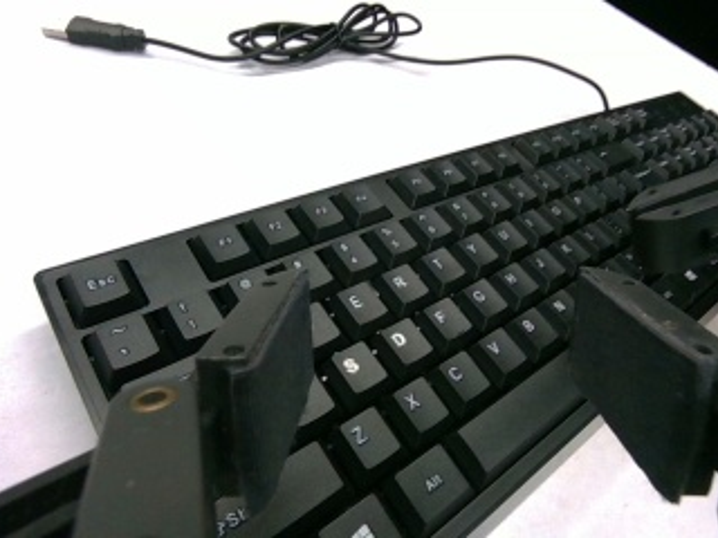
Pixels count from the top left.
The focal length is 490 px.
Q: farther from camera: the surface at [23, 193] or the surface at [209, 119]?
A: surface at [209, 119]
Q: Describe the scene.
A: A black computer keyboard with white lettering lies at an angle on a white surface. Its cable runs behind it, bundled in a loop and ending in a USB plug at the upper left. Dark gripper fingers reach in over the keys from the left and right.
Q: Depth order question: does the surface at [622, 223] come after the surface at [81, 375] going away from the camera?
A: Yes
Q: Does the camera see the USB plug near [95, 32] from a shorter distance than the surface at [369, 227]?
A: No
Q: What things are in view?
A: Keyboard, bundled cable, USB plug, gripper fingers, white surface.
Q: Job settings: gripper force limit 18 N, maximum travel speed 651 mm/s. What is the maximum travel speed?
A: The maximum travel speed is 651 mm/s.
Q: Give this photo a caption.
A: Dark gripper fingers hover over a black wired keyboard on a white surface.
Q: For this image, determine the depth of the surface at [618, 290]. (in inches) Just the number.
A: 3.3
